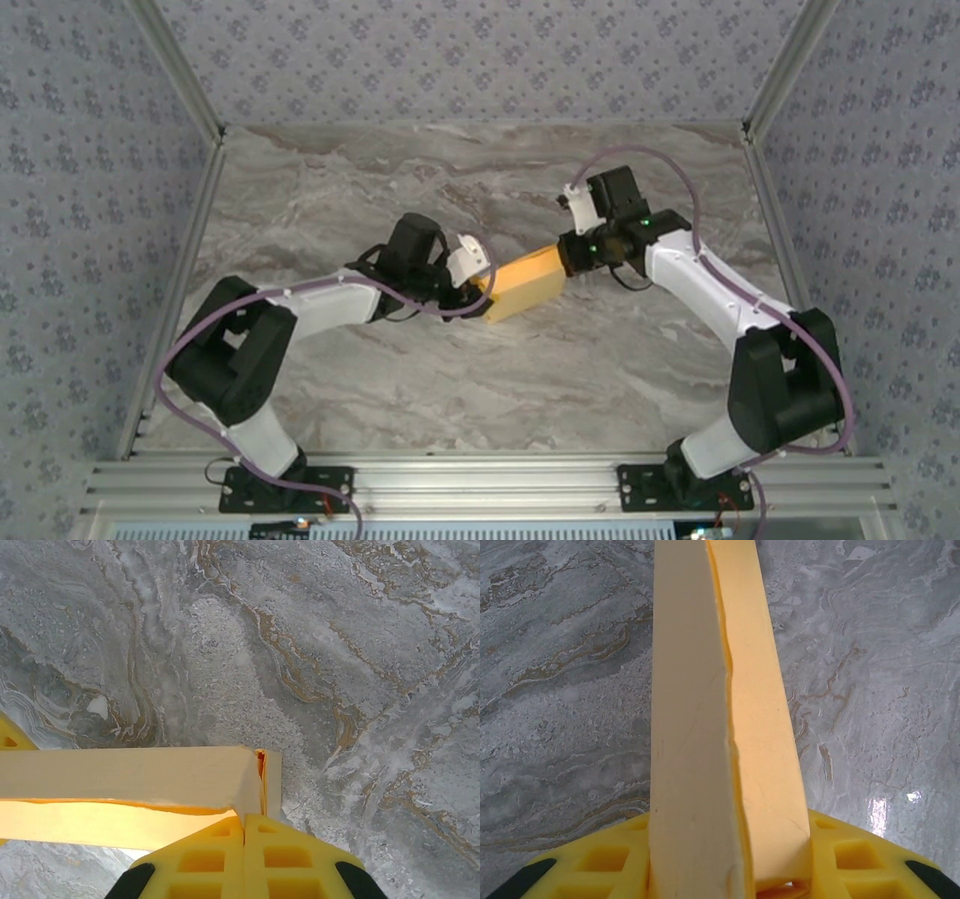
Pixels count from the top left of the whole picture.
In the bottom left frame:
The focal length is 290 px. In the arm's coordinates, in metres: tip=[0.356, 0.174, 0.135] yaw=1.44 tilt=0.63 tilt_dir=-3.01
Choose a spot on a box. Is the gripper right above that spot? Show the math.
Box: at (128, 778)
Going straight down, the gripper lands at: (274, 796)
Error right in the picture ≈ -0.044 m
Error up in the picture ≈ 0.016 m
Picture right, in the arm's axes = (cos(yaw), sin(yaw)) = (cos(1.44), sin(1.44)) = (0.130, 0.991)
Picture up, in the arm's axes = (-sin(yaw), cos(yaw)) = (-0.991, 0.130)
Move = error right × picture right + error up × picture up = -0.044 × (0.130, 0.991) + 0.016 × (-0.991, 0.130) = (-0.022, -0.042) m
New position = tip + move = (0.356, 0.174) + (-0.022, -0.042) = (0.334, 0.132) m
Distance to move = √((-0.022)² + (-0.042)²) = 0.047 m
Lined up (within 0.02 m)? 0.047 ≥ 0.02, so no
